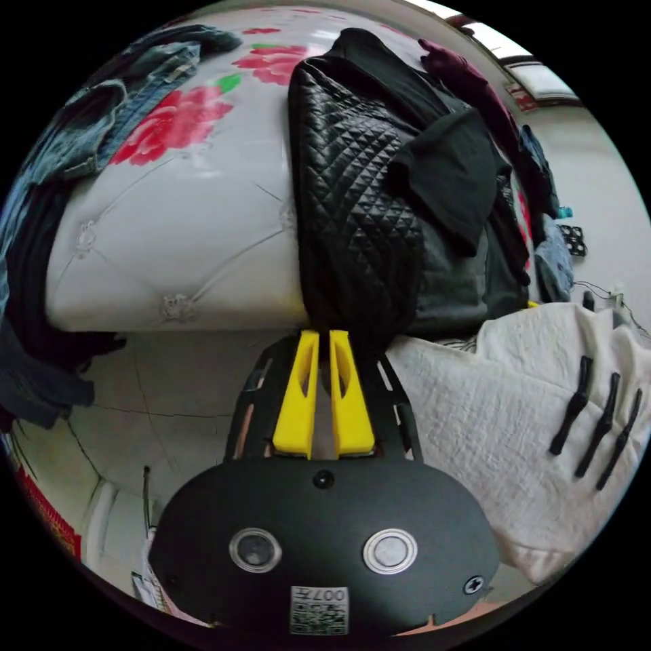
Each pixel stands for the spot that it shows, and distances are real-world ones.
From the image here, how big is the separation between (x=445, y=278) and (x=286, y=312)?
0.157 metres

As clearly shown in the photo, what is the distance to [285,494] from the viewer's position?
0.040 meters

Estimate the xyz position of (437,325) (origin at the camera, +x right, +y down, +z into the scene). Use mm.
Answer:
(120, -5, 187)

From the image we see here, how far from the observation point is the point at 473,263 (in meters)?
0.178

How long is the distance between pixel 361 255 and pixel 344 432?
0.114 meters

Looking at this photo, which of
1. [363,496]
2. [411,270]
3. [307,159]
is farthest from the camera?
[411,270]

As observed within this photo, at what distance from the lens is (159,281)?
96mm

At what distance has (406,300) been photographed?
0.509ft

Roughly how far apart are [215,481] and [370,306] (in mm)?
139

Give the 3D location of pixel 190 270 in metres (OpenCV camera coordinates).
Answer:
(-0.089, -0.039, 0.101)

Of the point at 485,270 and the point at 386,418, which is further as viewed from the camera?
the point at 485,270

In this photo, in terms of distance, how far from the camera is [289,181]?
111mm

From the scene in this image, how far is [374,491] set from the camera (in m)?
0.041

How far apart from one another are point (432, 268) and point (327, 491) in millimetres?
183

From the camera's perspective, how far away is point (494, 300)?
215 mm

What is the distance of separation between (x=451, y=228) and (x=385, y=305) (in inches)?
4.39

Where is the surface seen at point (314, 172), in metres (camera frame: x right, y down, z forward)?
(-0.009, -0.108, 0.104)

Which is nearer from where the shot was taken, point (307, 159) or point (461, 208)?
point (307, 159)

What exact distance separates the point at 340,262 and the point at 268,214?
0.195 ft

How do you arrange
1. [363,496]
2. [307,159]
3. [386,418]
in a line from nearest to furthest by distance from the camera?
[363,496] < [386,418] < [307,159]

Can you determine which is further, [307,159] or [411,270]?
[411,270]

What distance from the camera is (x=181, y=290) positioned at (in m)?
0.104

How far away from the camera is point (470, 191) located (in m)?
0.157
